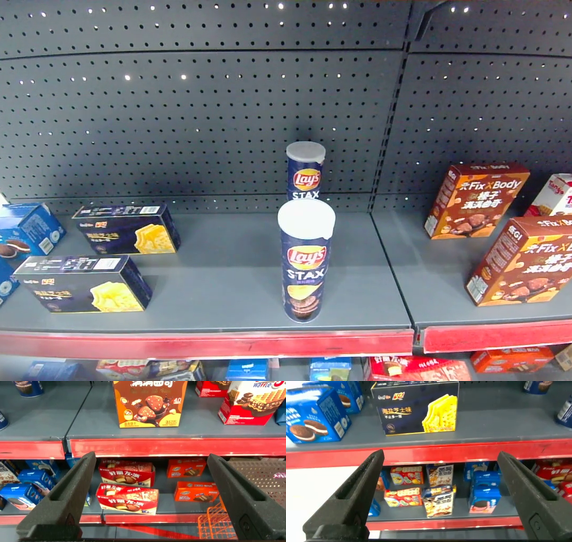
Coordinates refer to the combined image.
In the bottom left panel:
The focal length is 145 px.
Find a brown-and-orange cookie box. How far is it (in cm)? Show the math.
Pixel: (149, 403)
Endpoints: (116, 404), (182, 404)
Size in pixels = 182 − 116 = 66 px
Actual size ≈ 12.8 cm
Depth = focal length × actual size ÷ size in pixels = 145 × 12.8 ÷ 66 = 28.1 cm
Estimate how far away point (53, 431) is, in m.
0.309
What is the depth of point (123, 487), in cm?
53.7
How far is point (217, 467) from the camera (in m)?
0.106
